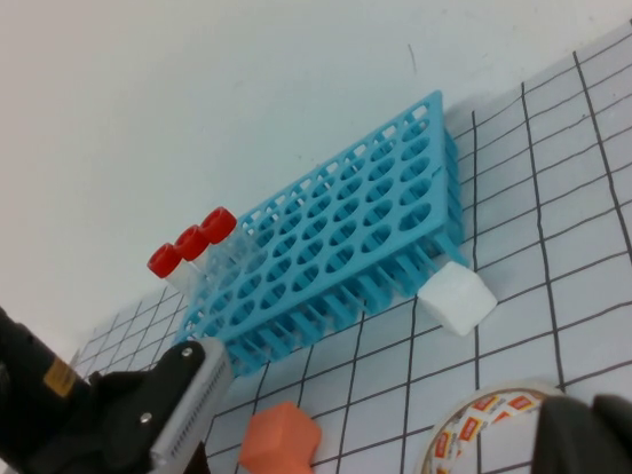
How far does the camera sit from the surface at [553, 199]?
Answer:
about 0.433m
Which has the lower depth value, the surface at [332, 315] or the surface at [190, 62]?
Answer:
the surface at [332, 315]
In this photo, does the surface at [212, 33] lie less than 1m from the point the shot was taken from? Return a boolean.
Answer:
true
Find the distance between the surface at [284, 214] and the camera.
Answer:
about 0.571m
